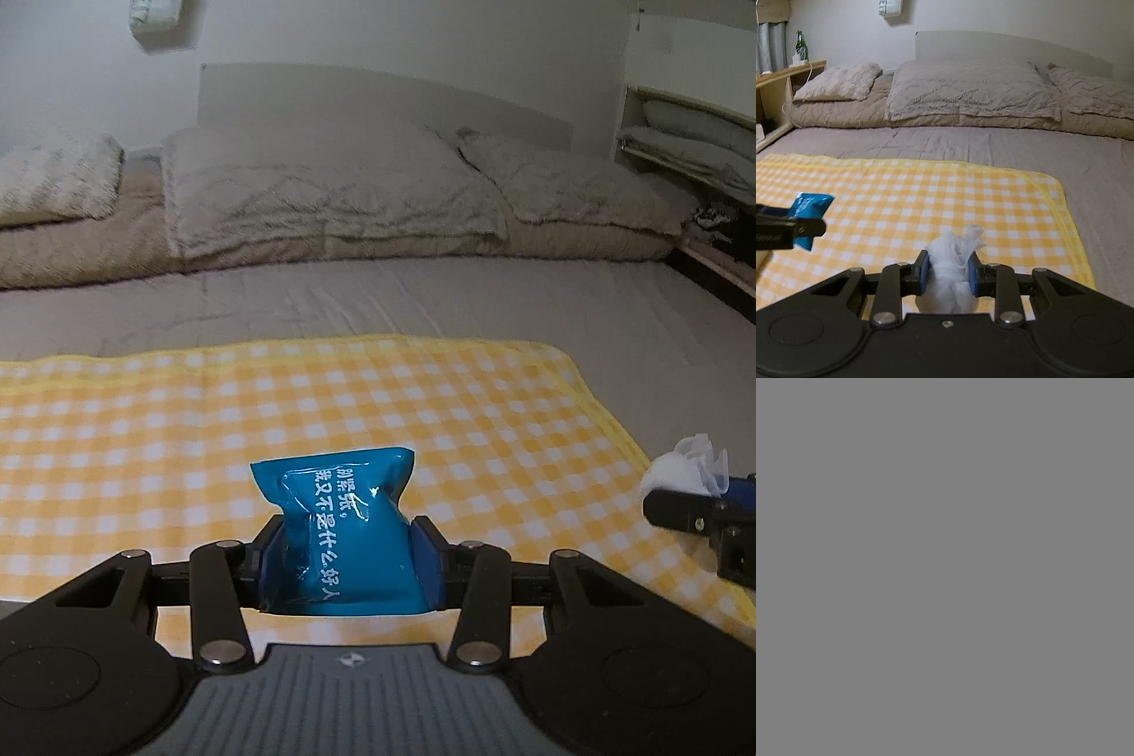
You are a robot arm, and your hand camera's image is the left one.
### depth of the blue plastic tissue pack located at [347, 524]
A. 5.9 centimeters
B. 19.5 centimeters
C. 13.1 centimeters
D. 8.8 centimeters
C

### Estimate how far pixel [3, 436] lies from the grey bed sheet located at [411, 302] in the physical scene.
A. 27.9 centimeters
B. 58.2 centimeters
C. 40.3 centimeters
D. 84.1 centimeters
B

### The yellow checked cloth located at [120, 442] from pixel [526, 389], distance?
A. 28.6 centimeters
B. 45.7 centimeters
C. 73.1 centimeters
B

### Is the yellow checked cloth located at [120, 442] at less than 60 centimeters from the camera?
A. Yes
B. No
A

